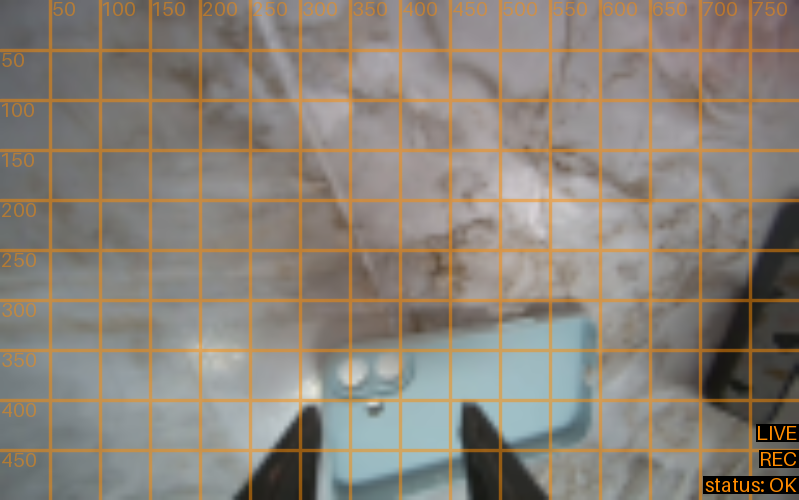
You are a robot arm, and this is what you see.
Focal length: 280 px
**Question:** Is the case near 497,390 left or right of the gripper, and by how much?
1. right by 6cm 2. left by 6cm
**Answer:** 1. right by 6cm

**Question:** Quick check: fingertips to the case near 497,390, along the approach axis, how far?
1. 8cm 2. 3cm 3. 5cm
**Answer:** 3. 5cm

